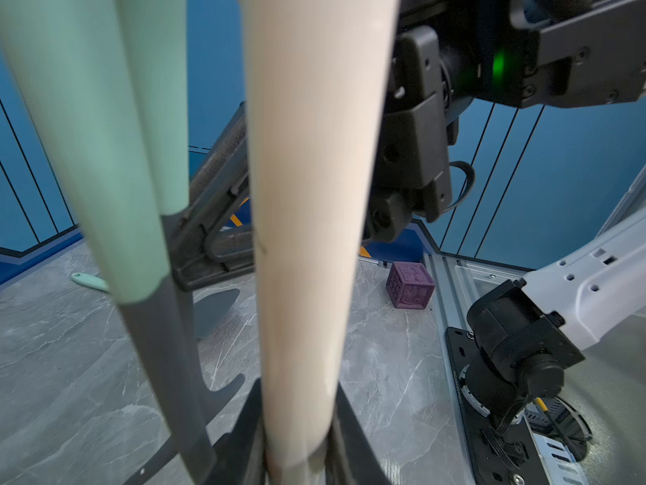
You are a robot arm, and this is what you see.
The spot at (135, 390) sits 12 inches from the camera.
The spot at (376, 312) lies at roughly 19 inches from the camera.
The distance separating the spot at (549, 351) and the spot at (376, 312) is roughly 9 inches.
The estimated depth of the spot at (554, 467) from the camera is 13 inches.
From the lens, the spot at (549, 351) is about 11 inches away.
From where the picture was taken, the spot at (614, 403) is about 16 inches away.
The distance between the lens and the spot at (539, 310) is 11 inches.
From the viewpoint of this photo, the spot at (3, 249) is 17 inches away.
